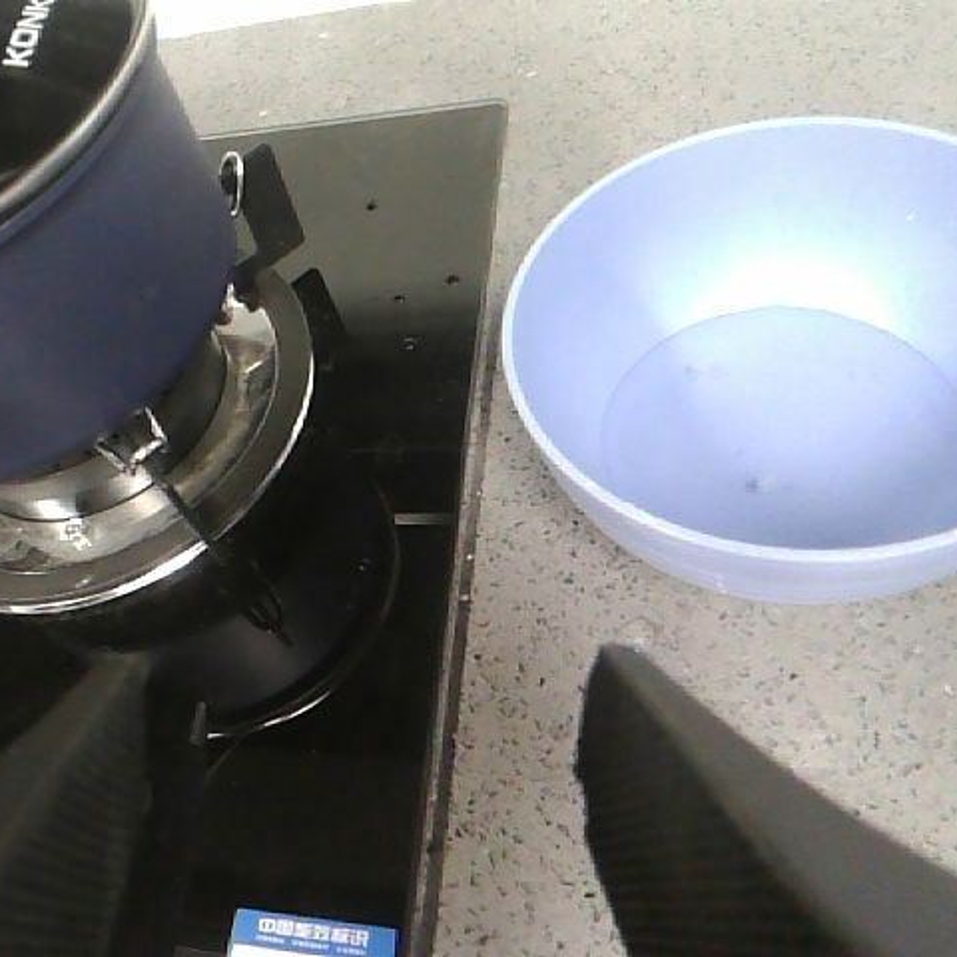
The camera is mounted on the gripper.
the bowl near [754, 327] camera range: 33 centimetres.
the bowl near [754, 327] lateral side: Right.
